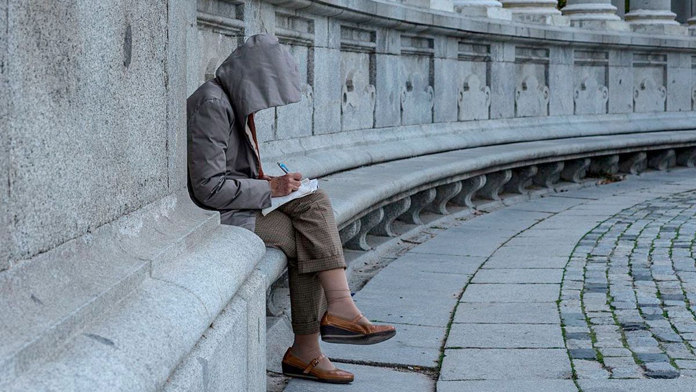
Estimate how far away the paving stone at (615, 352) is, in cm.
439.5
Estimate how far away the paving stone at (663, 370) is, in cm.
410.5
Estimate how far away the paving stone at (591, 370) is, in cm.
414.5
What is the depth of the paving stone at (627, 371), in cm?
409.0
